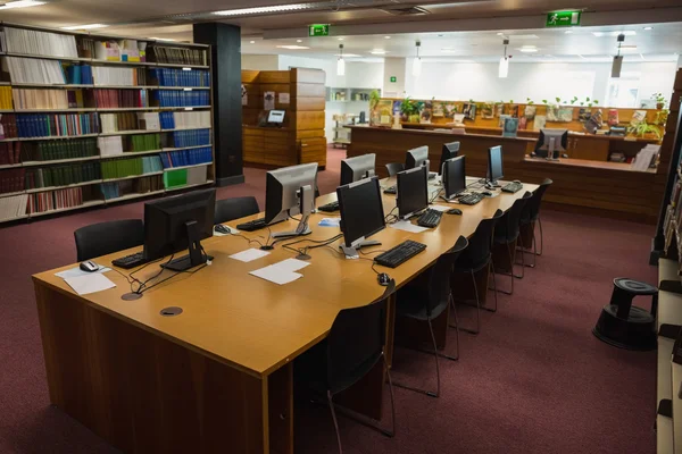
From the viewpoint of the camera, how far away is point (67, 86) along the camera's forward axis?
20.6 ft

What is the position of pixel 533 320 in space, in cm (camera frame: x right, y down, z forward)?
(157, 76, 404)

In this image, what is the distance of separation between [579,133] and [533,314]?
6.95 metres

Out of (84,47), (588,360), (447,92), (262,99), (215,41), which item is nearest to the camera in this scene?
(588,360)

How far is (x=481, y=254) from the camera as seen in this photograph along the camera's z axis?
3.81m

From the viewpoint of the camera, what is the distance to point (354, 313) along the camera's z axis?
82.9 inches

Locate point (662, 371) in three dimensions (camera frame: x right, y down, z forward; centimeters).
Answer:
(182, 82, 281)

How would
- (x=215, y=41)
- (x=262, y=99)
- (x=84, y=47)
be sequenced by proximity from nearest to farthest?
(x=84, y=47)
(x=215, y=41)
(x=262, y=99)

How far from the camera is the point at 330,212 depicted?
4312 millimetres

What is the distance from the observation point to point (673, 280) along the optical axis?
12.4 feet

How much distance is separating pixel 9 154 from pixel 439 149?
6.57 metres

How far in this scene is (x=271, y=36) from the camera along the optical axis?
9.64 metres

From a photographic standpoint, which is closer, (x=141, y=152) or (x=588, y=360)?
(x=588, y=360)

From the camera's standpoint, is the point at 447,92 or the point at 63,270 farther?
the point at 447,92

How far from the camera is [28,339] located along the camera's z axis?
3.48m

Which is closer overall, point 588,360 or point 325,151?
point 588,360

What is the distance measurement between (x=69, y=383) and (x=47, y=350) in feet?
0.74

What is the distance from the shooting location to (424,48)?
440 inches

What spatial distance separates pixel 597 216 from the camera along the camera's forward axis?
7645 millimetres

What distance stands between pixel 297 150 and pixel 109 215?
14.6ft

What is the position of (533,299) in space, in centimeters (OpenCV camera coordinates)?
(174, 65, 448)

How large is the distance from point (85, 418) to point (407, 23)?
758 centimetres

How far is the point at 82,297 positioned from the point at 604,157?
30.6ft
